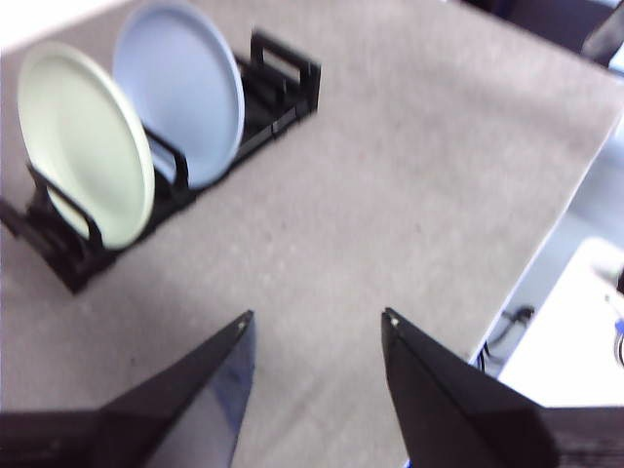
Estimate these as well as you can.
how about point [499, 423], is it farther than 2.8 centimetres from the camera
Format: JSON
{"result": true}
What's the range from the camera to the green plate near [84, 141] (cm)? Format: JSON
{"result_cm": 46.3}
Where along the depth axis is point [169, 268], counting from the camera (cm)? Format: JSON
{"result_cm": 48.6}
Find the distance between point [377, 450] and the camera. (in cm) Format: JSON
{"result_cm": 40.1}
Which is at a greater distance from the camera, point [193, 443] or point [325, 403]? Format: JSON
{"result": "point [325, 403]"}
